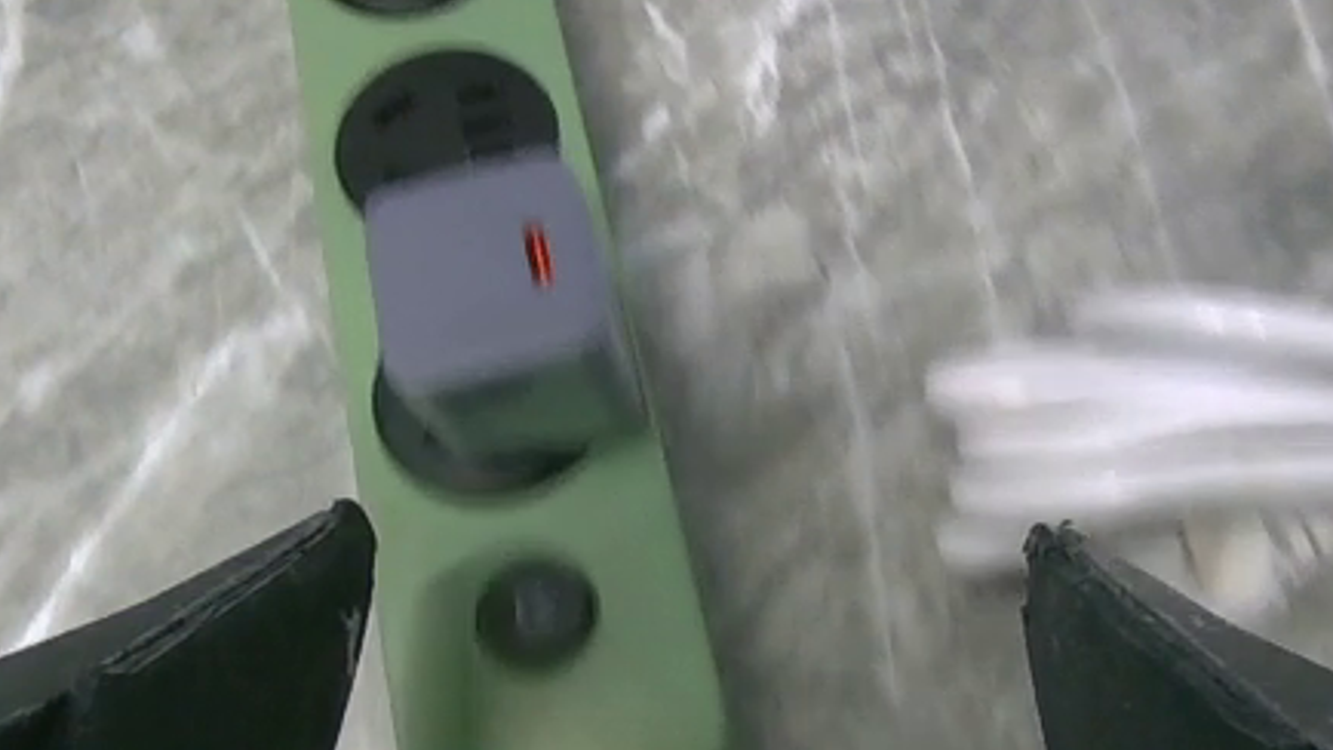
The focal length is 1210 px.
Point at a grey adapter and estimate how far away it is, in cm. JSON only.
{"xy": [505, 348], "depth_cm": 14.5}
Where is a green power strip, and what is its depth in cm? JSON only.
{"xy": [585, 748], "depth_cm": 16.4}
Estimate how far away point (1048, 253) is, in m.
0.22
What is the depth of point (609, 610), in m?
0.17
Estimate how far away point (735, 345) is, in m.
0.22
